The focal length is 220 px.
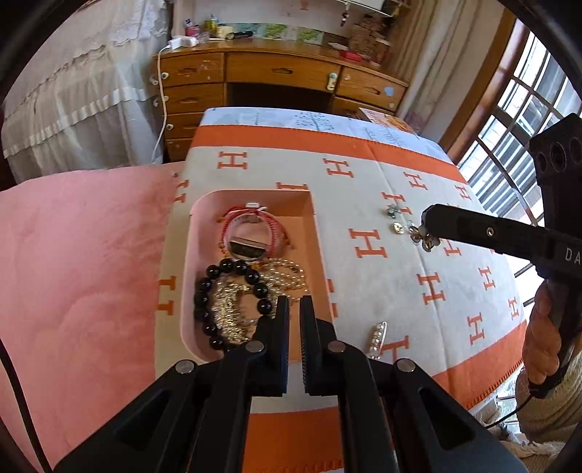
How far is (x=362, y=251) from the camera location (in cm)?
27.8

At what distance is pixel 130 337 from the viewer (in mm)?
284

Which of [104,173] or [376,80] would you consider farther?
[376,80]

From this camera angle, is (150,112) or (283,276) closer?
(283,276)

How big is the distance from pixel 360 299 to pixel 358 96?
3.263ft

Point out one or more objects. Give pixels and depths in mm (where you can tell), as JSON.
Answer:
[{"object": "orange-and-grey blanket", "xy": [364, 226], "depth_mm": 300}, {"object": "pearl clip", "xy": [377, 340], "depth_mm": 218}, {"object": "small metal trinket", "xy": [424, 238]}, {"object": "black bead bracelet", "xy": [202, 299]}, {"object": "pearl string", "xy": [287, 275]}]

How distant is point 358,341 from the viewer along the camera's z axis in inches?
8.57

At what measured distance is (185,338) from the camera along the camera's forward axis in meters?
0.157

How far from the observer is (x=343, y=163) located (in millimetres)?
368

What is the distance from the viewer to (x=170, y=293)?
0.697ft

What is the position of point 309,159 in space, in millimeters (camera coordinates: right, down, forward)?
(34, -148, 357)

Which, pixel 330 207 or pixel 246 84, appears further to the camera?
pixel 246 84

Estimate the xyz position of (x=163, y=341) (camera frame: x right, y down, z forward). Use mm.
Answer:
(-128, 96, 187)

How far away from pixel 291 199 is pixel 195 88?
93.7 cm

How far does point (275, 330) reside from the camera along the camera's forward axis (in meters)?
0.095

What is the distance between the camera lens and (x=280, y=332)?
0.093m

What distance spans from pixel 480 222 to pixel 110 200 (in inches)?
24.69

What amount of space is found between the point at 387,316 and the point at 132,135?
1.228 meters
